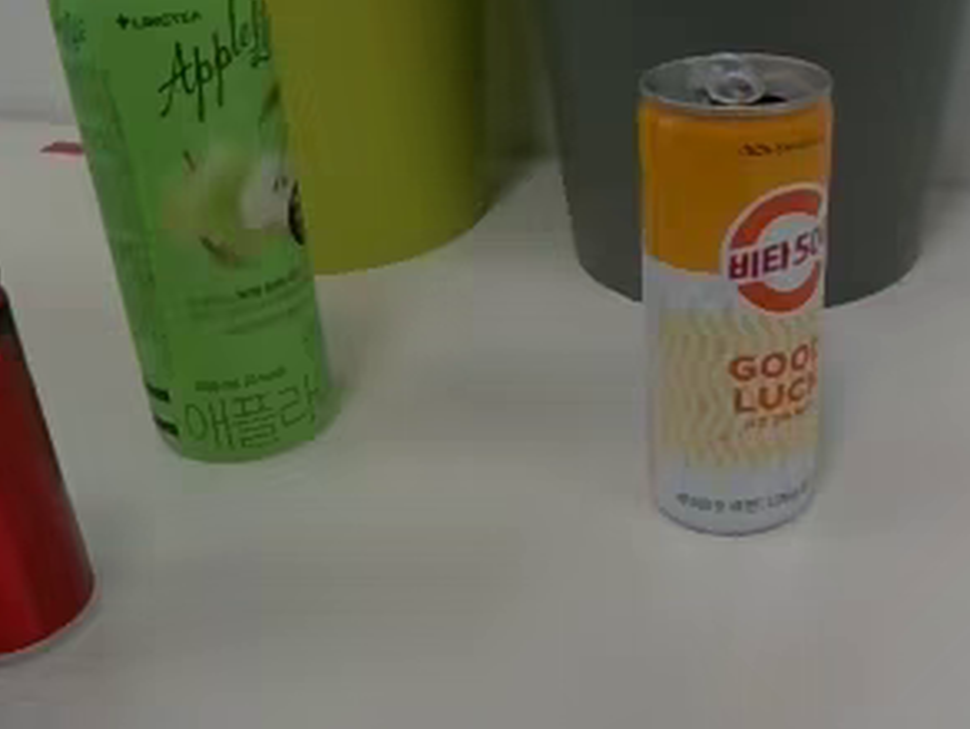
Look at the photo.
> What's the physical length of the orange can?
about 5.5 inches
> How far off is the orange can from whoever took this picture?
about 14.1 inches
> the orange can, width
about 2.0 inches
